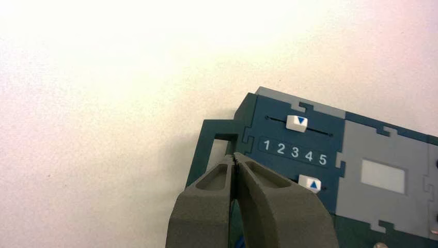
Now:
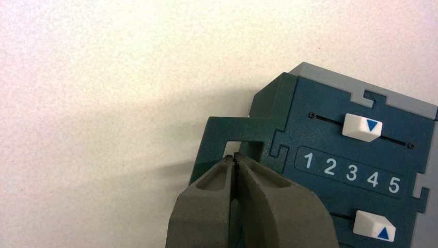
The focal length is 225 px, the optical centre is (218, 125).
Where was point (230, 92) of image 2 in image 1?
[218, 111]
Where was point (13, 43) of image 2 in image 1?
[67, 82]
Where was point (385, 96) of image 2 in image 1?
[312, 105]
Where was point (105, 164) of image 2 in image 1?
[129, 164]
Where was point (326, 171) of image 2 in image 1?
[278, 151]
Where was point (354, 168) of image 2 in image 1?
[296, 149]
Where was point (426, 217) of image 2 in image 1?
[345, 180]
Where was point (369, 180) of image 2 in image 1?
[306, 156]
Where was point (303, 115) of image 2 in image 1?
[262, 117]
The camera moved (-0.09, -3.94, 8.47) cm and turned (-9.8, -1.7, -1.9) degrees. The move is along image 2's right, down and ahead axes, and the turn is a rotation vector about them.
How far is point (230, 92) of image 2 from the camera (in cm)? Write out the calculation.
In image 1: (218, 111)
Lens distortion: small
With the camera's turn undone = (218, 111) rotated by (9.8, 1.7, 1.9) degrees = (226, 72)
Shift in y = 72 - 92 = -20 px
Pixels from centre = 72 - 125 = -53 px
Depth = (focal length * move down - pixels from centre * move ahead) / shift = (225 * (-3.94) - (-53) * 8.47) / (-20) = (-886.5 - (-448.91)) / (-20) = -437.59 / (-20) = 21.9 cm
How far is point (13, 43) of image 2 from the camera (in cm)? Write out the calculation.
In image 1: (67, 82)
Lens distortion: small
With the camera's turn undone = (67, 82) rotated by (9.8, 1.7, 1.9) degrees = (71, 36)
Shift in x = 71 - 13 = 58 px
Pixels from centre = 71 - 218 = -147 px
Depth = (focal length * move right - pixels from centre * move ahead) / shift = (225 * (-0.09) - (-147) * 8.47) / 58 = (-20.25 - (-1245.09)) / 58 = 1224.84 / 58 = 21.1 cm
